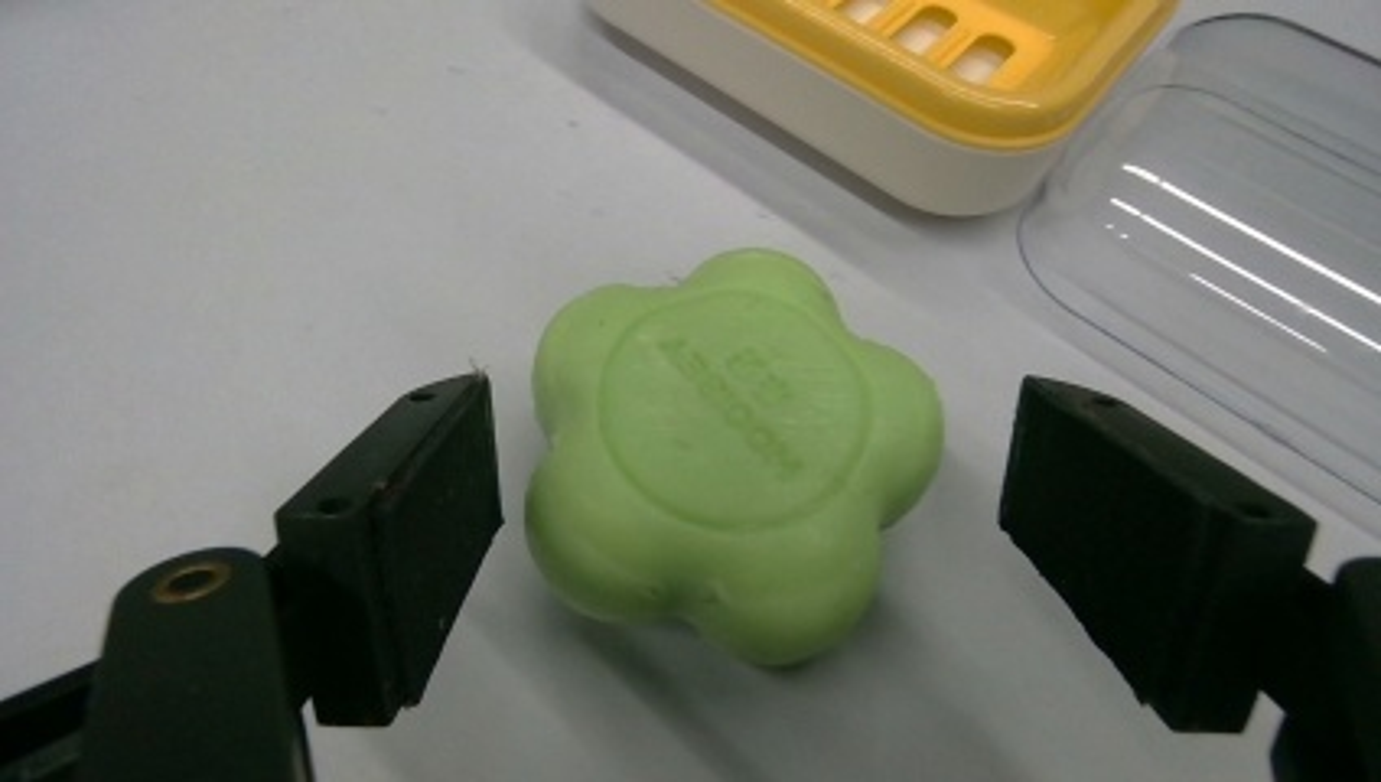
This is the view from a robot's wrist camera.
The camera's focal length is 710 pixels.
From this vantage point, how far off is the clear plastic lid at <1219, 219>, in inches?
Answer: about 6.6in
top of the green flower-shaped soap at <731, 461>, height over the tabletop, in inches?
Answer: about 1.4in
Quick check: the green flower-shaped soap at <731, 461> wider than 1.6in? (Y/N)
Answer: Y
